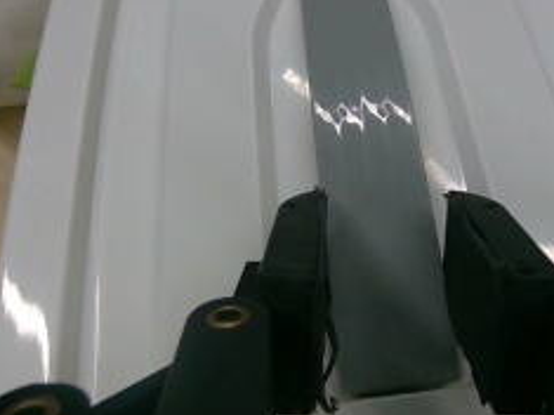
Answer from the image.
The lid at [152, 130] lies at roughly 19.0 centimetres from the camera.
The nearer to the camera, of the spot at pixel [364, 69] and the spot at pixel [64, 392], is the spot at pixel [64, 392].
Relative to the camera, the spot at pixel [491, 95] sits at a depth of 17.3 centimetres.
